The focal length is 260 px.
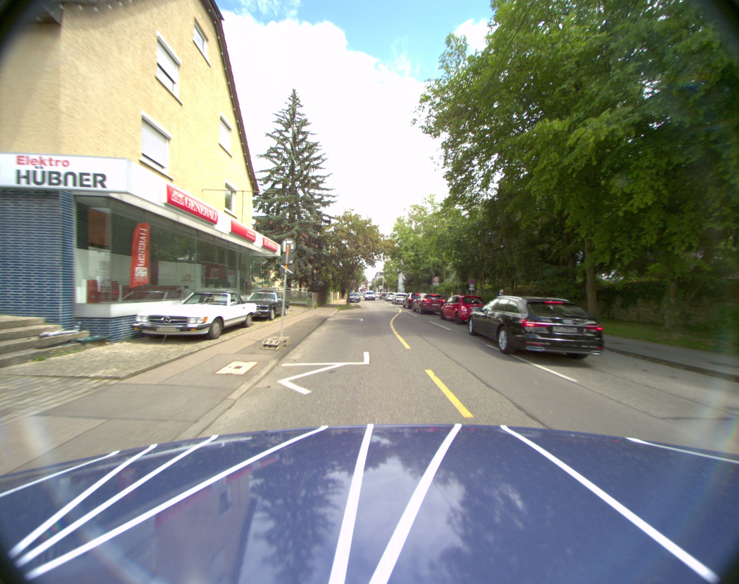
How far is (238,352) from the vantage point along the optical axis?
6508mm

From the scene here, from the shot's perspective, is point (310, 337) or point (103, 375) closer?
point (103, 375)

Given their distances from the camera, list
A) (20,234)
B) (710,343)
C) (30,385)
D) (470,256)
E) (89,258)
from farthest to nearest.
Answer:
(470,256), (710,343), (89,258), (20,234), (30,385)

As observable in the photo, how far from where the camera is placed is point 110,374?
4650mm

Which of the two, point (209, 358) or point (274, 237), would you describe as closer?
point (209, 358)

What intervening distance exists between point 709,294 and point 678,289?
1.93 metres

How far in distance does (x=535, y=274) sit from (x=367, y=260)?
11.9 metres

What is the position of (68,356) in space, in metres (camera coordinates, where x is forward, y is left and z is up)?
(5.20, 6.07, -1.24)

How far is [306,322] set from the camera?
42.5 ft

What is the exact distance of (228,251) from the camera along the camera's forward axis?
14851mm

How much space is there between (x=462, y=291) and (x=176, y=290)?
29180 mm

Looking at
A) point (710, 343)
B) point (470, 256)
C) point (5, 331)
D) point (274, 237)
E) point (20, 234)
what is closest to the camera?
point (5, 331)

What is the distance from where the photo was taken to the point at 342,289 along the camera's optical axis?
59.1 metres

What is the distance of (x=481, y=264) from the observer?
20.8 meters

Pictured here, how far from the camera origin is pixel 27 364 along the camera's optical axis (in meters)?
4.57

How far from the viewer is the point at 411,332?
10574mm

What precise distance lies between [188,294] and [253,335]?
10.2 ft

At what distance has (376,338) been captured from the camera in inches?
365

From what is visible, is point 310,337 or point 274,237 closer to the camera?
point 310,337

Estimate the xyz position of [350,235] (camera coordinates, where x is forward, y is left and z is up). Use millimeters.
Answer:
(23233, 1794, 5348)

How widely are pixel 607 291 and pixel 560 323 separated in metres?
13.3

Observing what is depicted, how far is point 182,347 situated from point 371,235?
702 inches

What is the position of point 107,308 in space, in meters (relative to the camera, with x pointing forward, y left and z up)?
(6.19, 6.28, -0.33)
